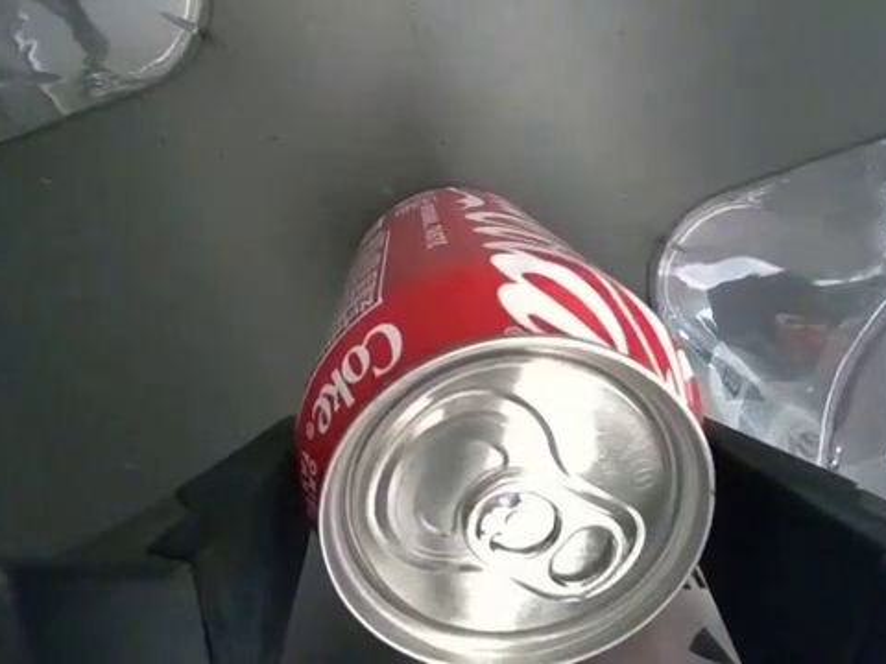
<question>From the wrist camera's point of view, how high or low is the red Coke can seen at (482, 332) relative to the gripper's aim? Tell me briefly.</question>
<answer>Looks like 1.2 inches up.</answer>
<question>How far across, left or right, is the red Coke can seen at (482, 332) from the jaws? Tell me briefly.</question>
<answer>It comes to 0.2 inches to the left.</answer>
